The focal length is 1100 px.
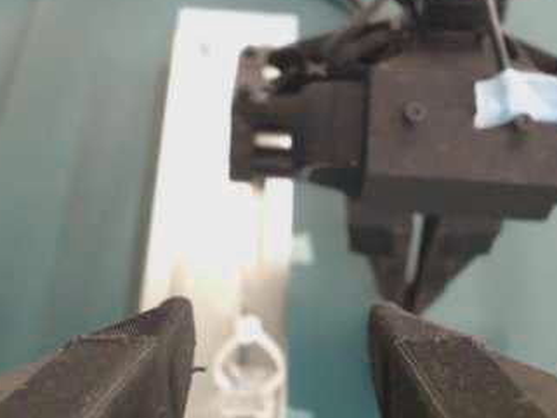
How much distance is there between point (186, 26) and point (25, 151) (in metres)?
0.106

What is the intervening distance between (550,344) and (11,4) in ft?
1.102

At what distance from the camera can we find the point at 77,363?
117 mm

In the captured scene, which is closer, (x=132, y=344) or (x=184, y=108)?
(x=132, y=344)

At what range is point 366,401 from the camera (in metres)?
0.456

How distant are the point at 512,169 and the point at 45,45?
0.326 m

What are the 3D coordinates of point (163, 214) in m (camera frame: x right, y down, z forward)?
(-0.051, 0.002, 0.495)

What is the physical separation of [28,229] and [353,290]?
14.9 cm

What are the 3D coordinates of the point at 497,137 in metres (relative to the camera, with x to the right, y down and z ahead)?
(0.066, -0.021, 0.332)

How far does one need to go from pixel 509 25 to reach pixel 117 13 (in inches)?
8.49

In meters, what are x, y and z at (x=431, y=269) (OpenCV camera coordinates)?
(0.058, 0.023, 0.417)

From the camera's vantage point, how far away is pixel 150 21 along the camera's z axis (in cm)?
60.0

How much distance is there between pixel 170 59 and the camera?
0.581m

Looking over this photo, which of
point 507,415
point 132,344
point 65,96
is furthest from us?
point 65,96

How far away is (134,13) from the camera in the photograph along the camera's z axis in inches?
23.77

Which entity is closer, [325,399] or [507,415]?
[507,415]

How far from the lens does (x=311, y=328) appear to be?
47.8 cm

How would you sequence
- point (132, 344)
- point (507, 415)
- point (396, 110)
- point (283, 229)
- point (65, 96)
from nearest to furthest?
point (507, 415) → point (132, 344) → point (396, 110) → point (283, 229) → point (65, 96)

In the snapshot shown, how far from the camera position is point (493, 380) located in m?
0.110

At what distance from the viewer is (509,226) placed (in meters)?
0.525

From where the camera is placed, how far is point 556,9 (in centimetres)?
63.1

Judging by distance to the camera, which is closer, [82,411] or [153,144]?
[82,411]

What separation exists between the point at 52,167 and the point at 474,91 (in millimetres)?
255
